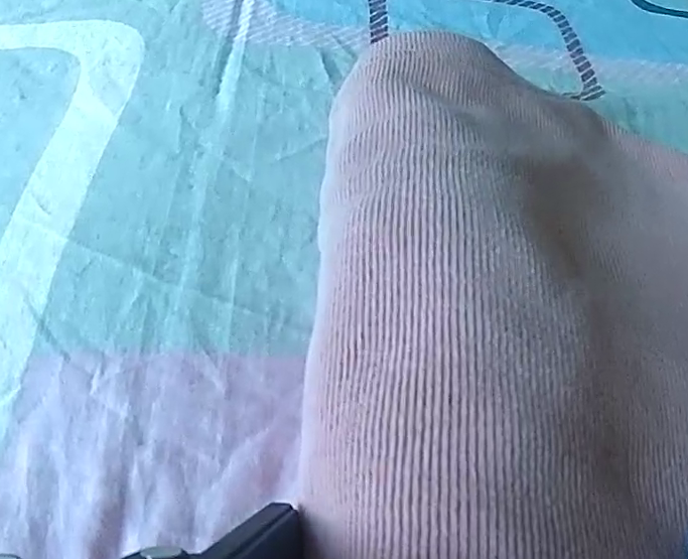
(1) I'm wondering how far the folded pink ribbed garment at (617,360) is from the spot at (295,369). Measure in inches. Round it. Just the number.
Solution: 3
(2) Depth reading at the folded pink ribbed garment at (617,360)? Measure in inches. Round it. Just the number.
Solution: 6
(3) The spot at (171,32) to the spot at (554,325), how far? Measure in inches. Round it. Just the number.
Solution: 9
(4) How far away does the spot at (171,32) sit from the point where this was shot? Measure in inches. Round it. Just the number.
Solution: 13
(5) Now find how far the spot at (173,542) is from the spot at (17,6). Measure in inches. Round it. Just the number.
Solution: 12
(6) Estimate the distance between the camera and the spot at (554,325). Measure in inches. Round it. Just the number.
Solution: 6
